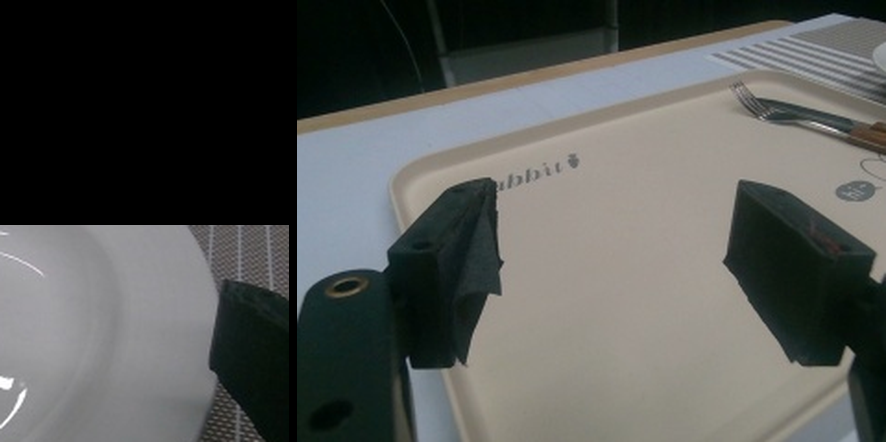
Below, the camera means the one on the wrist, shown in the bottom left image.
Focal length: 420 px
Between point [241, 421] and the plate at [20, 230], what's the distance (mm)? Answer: Best guess: 121 mm.
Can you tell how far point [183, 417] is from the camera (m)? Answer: Around 0.12 m.
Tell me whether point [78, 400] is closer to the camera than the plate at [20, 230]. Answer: Yes
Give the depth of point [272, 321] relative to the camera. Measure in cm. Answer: Depth: 9 cm.
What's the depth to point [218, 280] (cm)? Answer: Maybe 20 cm.
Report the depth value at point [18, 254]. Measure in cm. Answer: I'd estimate 19 cm.
